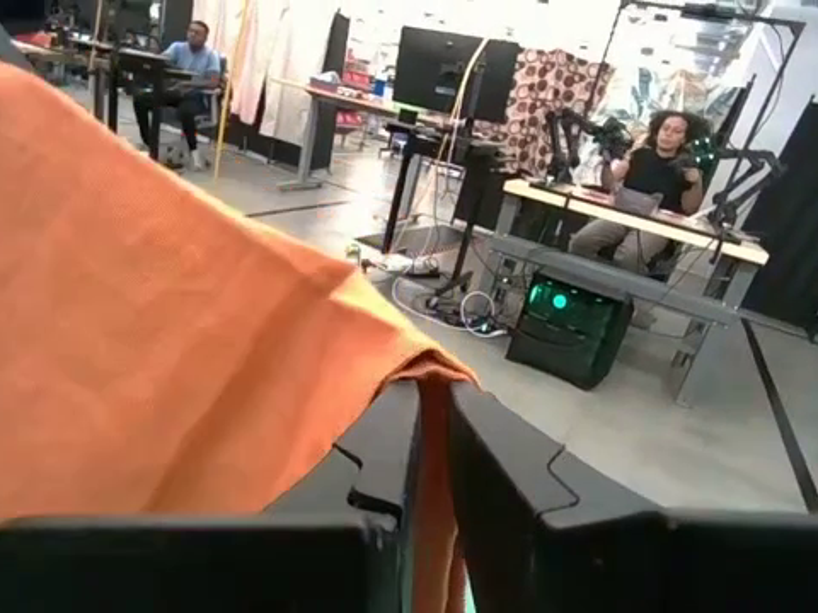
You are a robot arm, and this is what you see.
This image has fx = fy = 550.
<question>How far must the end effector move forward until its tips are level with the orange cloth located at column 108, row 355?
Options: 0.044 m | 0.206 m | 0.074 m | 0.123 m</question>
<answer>0.044 m</answer>
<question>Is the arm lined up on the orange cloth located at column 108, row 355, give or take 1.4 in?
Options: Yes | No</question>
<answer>No</answer>
